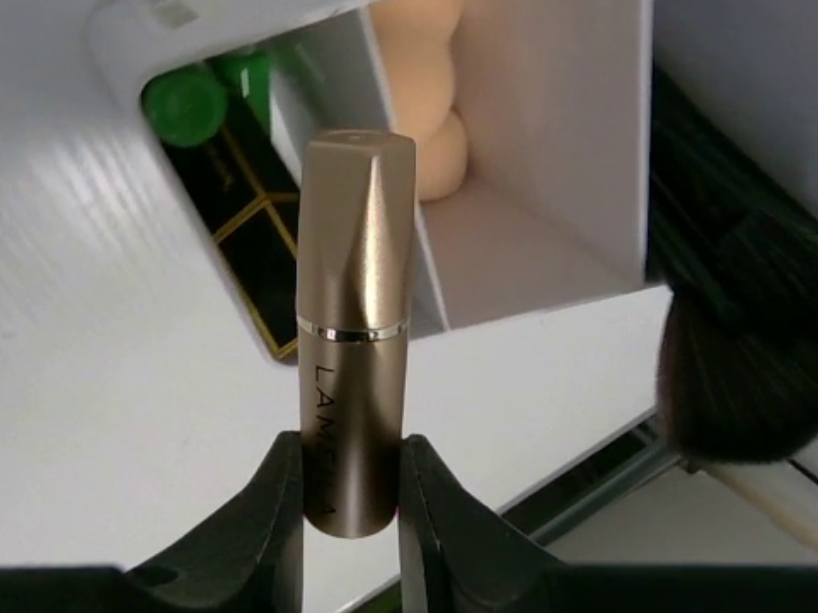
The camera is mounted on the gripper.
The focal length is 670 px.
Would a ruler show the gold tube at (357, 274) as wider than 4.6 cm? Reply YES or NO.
NO
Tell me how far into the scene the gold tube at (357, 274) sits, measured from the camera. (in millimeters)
119 mm
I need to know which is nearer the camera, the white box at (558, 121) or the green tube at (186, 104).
the green tube
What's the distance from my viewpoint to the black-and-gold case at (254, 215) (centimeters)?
17.8 cm
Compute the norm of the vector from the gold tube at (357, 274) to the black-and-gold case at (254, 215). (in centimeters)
7.0 cm
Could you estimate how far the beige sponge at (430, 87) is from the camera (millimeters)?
171 mm
